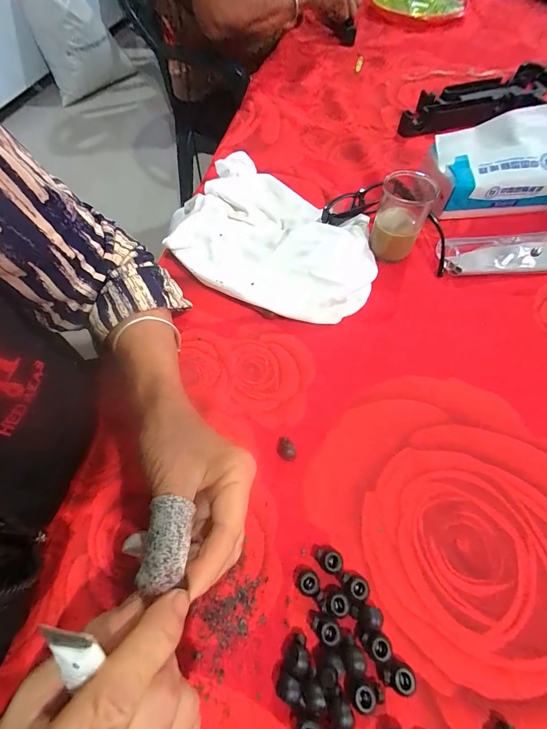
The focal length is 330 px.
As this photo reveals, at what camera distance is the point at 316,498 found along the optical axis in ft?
0.84

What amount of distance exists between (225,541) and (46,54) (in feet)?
7.34

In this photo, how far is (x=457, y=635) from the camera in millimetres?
211

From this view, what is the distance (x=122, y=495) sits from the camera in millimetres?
257

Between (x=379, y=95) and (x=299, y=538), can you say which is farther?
(x=379, y=95)

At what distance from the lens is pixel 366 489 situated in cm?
25.8

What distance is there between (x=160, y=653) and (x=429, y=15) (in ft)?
3.58

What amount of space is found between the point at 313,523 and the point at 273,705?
103mm

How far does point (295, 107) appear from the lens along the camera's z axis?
0.56 meters

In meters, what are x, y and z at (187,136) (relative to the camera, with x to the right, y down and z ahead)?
(-0.235, -0.620, 0.886)

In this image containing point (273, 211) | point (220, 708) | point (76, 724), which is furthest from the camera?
point (273, 211)

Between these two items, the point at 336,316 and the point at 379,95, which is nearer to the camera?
the point at 336,316

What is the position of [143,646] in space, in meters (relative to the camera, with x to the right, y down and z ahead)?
(-0.053, 0.114, 0.132)

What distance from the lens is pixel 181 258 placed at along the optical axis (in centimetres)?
35.7

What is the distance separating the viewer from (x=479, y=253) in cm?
36.6

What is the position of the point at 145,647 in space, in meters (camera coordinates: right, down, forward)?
(-0.052, 0.115, 0.132)

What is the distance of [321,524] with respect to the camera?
24.7 cm

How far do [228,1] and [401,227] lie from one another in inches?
23.18

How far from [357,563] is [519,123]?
1.579 ft

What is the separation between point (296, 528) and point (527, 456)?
0.20 meters

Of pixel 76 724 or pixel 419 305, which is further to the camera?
pixel 419 305

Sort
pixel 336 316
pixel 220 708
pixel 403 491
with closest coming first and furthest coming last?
pixel 220 708 < pixel 403 491 < pixel 336 316

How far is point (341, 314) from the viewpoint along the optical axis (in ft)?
1.09
